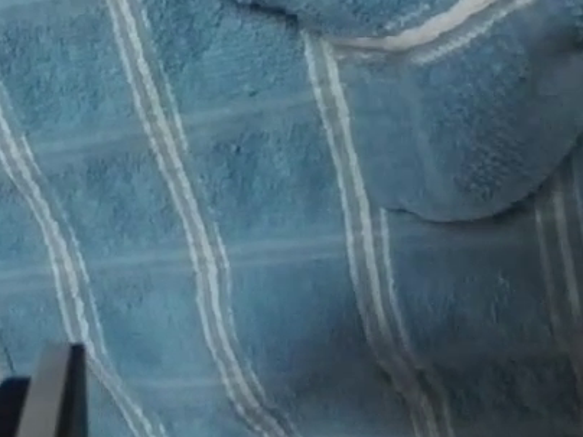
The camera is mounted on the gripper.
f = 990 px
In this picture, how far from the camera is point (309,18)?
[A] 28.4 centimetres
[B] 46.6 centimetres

[A]

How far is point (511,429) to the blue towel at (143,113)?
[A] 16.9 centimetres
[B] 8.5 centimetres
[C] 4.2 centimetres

[A]

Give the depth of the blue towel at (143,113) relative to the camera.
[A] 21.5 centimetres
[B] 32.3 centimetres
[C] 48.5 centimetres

[B]

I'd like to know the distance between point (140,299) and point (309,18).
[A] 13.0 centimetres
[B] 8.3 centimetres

[A]

